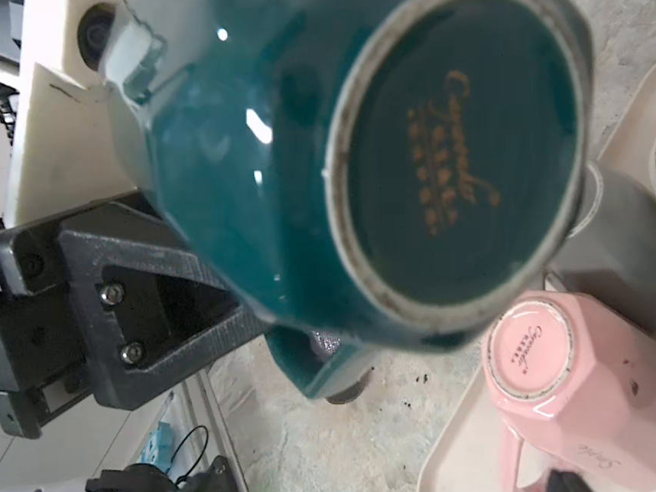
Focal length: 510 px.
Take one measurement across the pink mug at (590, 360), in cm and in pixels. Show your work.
Real size ≈ 9.3 cm
Endpoints: (580, 295), (608, 478)
Apparent size = √((608 − 580)² + (478 − 295)²) = 185 px
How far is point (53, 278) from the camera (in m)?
0.17
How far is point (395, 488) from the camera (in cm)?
41.2
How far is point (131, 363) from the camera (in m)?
0.18
